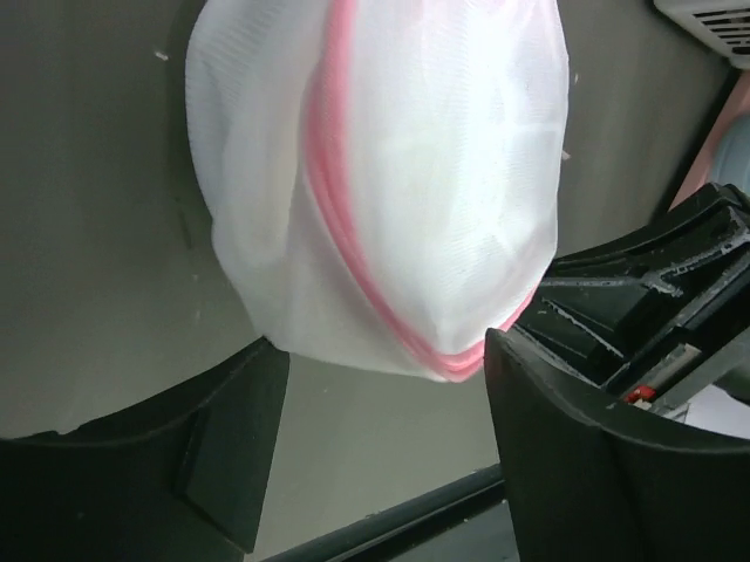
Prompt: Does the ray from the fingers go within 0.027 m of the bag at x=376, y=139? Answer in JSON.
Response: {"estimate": false}

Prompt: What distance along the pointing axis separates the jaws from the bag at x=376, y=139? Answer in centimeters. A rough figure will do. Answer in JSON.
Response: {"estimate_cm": 3}

